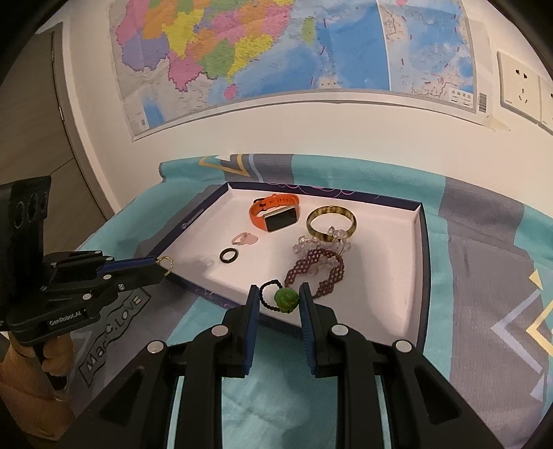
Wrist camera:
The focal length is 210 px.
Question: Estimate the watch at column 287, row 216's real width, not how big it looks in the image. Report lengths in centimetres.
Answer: 6.3

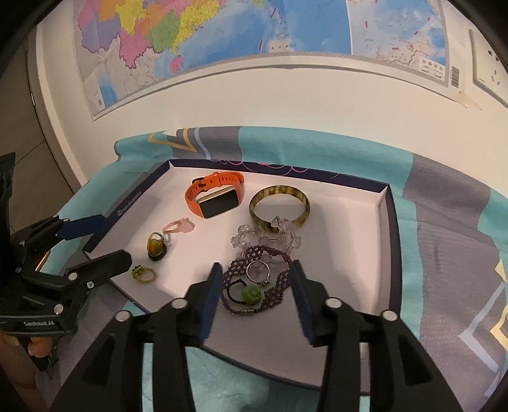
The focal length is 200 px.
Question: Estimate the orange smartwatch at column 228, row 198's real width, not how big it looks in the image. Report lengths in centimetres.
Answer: 6.4

